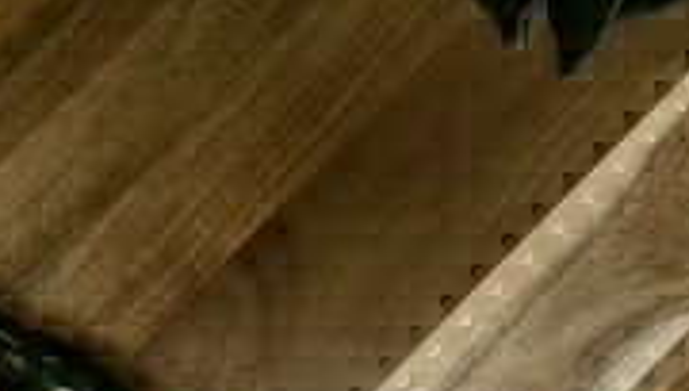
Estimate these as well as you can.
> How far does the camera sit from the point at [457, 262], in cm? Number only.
42.4
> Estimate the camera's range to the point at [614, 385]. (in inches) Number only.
16.3
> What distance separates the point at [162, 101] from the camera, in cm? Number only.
44.3
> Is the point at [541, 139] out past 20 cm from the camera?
yep
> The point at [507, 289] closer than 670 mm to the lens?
yep
